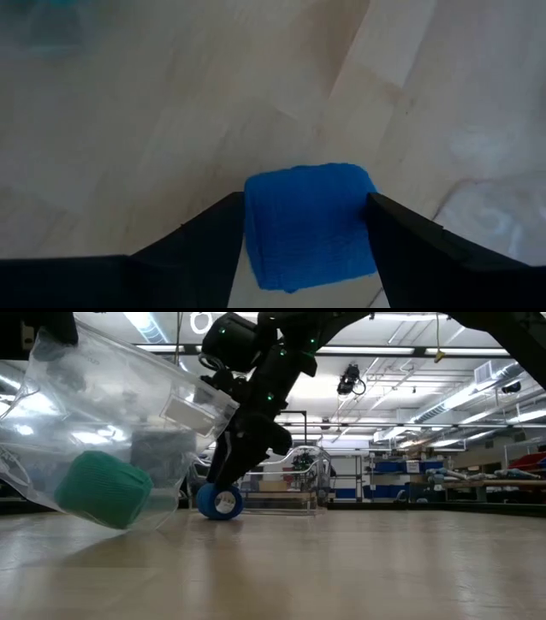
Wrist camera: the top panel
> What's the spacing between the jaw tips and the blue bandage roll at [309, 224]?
About 0.01 m.
